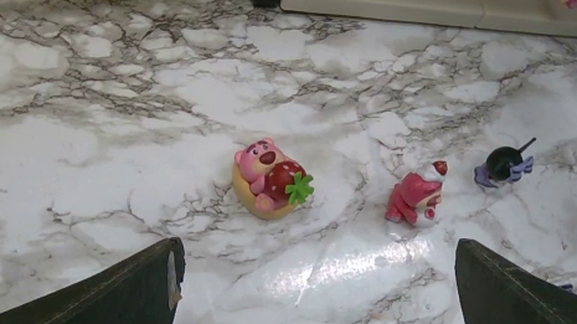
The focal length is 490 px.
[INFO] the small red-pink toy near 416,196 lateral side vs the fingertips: Right.
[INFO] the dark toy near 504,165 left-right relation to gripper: Right.
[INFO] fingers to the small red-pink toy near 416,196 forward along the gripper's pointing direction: 168 millimetres.
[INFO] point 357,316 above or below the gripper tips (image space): Below.
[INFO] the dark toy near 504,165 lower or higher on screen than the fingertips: Higher.
